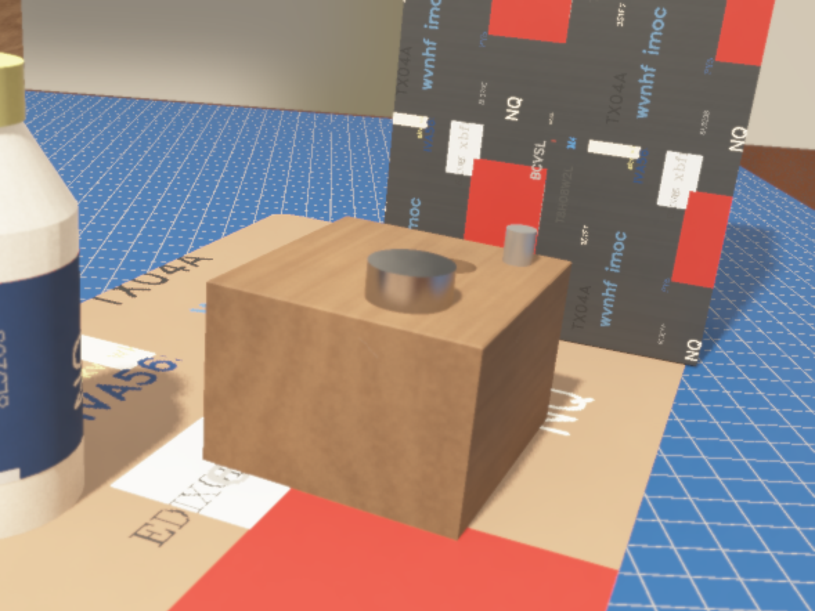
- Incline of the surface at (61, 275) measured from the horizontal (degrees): 90
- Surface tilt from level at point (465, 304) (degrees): 0
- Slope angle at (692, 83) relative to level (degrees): 90
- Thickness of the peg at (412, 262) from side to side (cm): 2.4
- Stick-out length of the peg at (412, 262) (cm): 1.0
